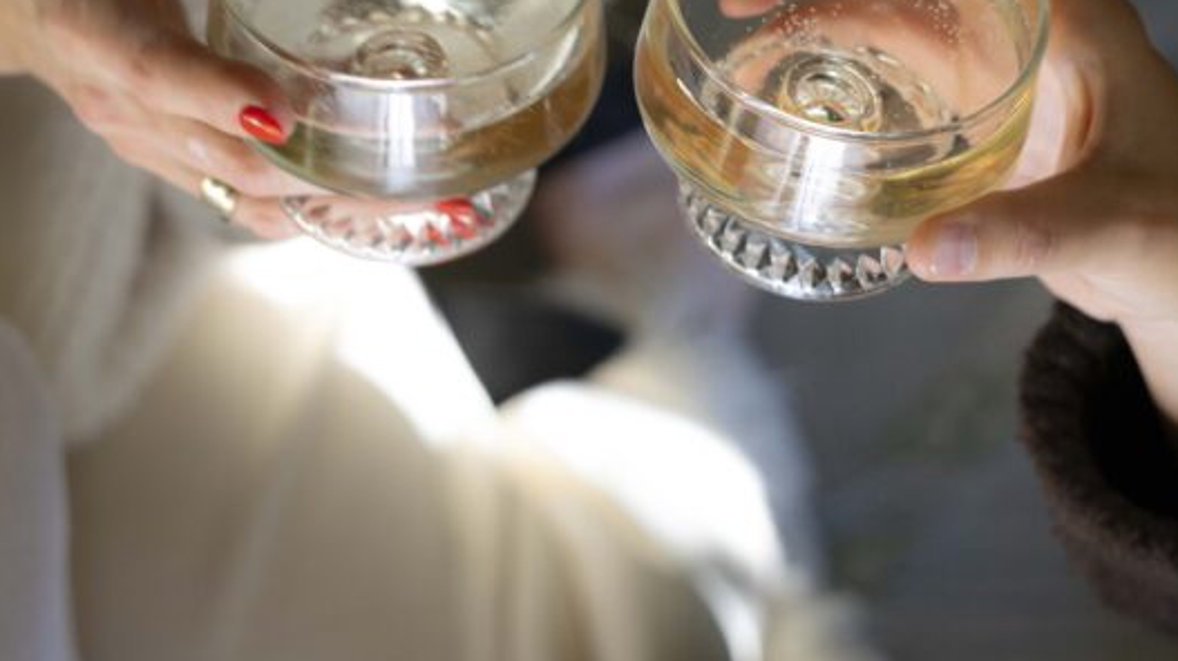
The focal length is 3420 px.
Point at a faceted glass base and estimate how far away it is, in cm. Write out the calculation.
Location: (414, 224)
Opposite edges: (300, 228), (524, 211)
Size in pixels = √((524 − 300)² + (228 − 211)²) = 225 px
True size ≈ 5.7 cm
Distance from the camera = focal length × true size / size in pixels = 3420 × 5.7 / 225 = 86.6 cm
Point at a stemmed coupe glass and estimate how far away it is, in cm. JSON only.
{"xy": [837, 61], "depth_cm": 83.5}
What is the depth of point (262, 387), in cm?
110.8
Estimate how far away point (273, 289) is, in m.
1.126
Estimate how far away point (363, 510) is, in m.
1.087
